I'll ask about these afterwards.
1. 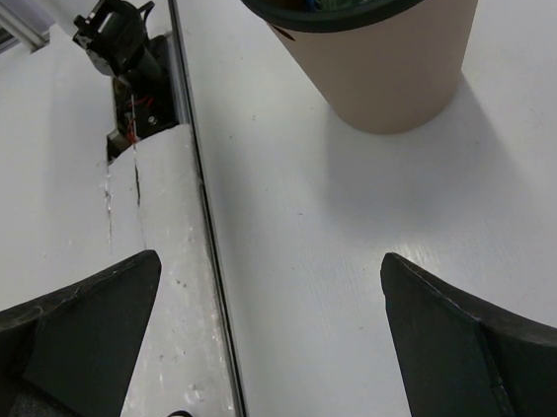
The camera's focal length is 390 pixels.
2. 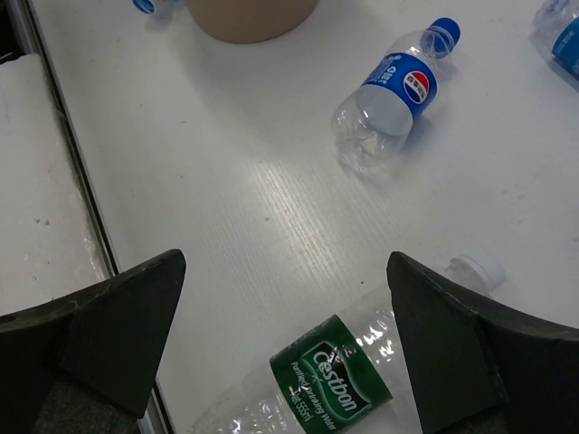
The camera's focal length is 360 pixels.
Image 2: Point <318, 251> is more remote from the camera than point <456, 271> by 5 cm.
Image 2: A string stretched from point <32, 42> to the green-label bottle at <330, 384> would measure 53 cm.
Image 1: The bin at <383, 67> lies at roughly 33 cm from the camera.
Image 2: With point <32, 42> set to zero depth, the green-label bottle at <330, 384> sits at -23 cm.
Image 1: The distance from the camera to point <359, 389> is 37 cm.
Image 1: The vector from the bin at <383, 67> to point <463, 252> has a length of 20 cm.
